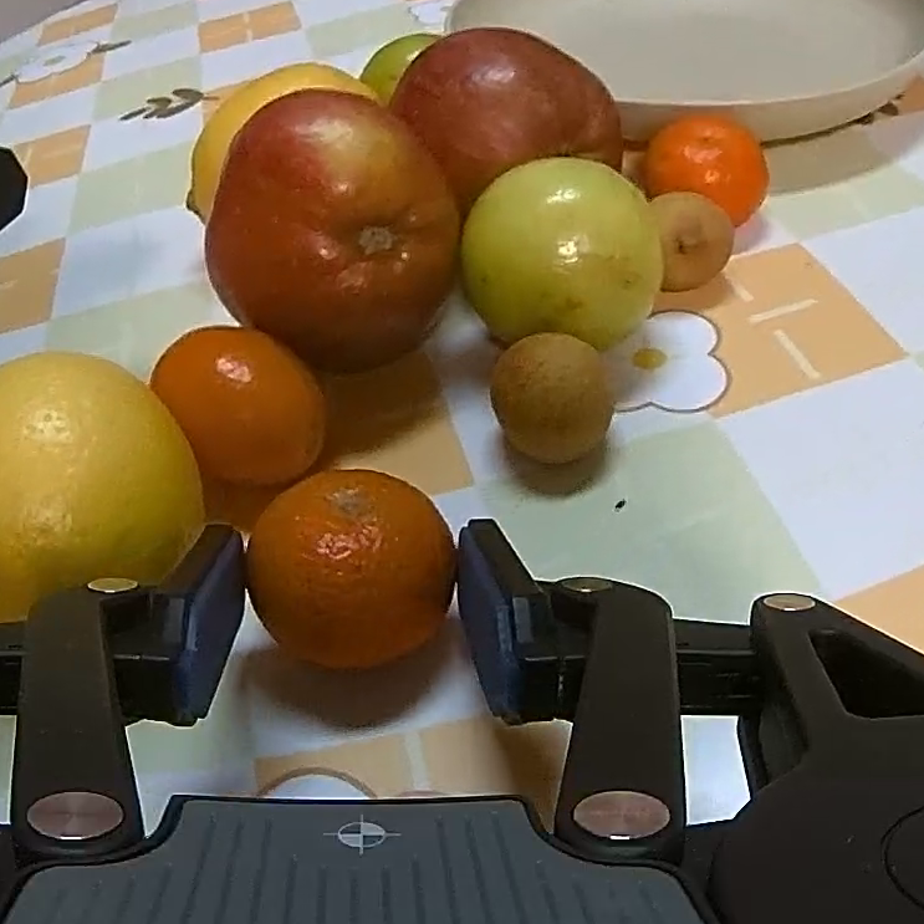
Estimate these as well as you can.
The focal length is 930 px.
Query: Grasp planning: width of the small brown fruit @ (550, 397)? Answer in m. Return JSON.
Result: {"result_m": 0.025}
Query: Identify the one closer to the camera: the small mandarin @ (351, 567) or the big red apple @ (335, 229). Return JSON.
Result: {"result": "small mandarin"}
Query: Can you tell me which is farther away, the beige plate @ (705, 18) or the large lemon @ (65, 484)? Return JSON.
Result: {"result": "beige plate"}
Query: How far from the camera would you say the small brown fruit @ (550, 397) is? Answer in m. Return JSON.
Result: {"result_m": 0.186}
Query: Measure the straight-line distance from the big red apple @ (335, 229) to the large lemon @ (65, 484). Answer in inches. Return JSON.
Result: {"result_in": 3.1}
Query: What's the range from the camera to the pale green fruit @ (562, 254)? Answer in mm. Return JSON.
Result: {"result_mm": 199}
